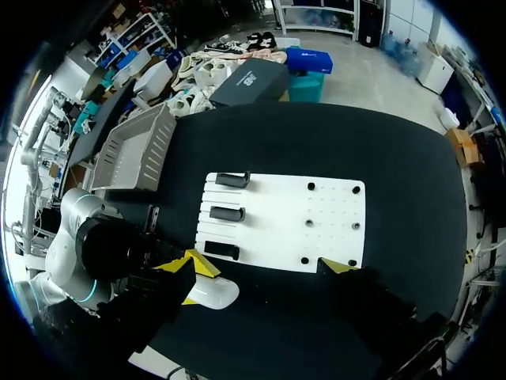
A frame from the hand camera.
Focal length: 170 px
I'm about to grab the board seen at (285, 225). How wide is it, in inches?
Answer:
6.3
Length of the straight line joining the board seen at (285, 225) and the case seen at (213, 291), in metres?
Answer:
0.169
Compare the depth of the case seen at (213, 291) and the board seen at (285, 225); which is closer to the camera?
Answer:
case
